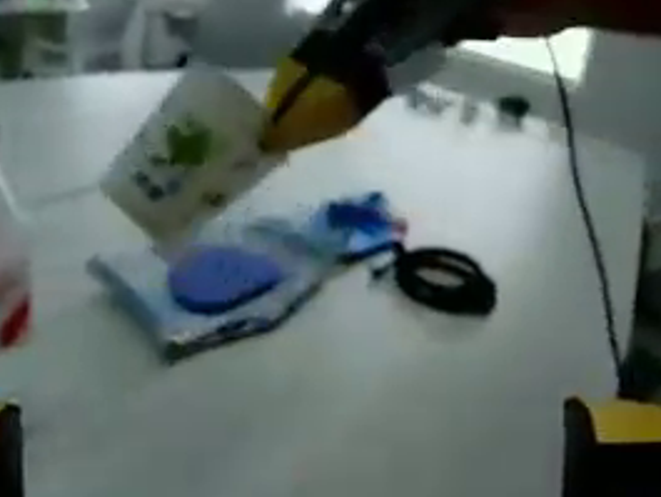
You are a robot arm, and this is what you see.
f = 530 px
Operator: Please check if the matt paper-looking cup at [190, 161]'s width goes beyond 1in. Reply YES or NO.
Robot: YES
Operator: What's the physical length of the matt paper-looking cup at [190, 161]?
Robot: 3.3in
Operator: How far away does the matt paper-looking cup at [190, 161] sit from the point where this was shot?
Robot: 9.7in
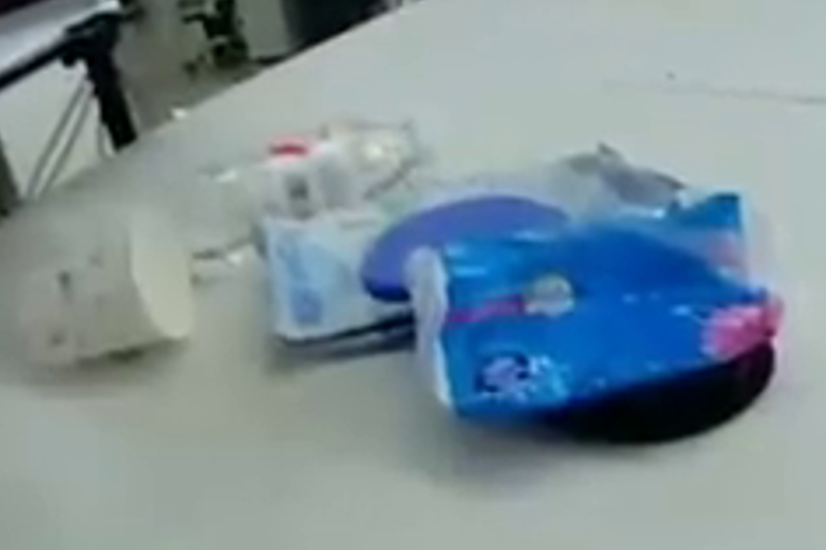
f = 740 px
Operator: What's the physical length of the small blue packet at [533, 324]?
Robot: 5.3in
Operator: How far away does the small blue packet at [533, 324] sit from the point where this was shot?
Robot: 10.7in
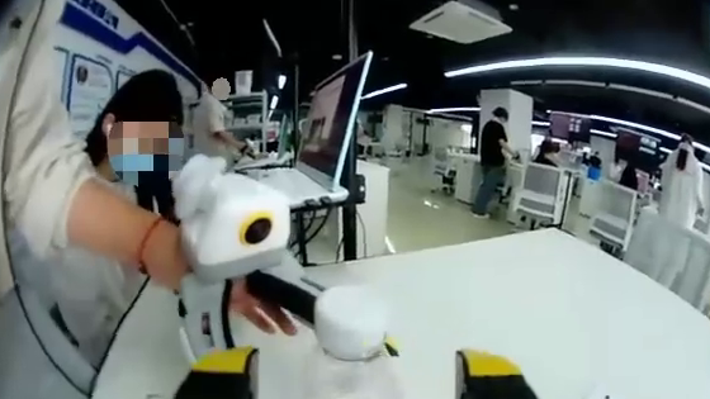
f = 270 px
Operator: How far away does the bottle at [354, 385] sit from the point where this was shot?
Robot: 4.4in
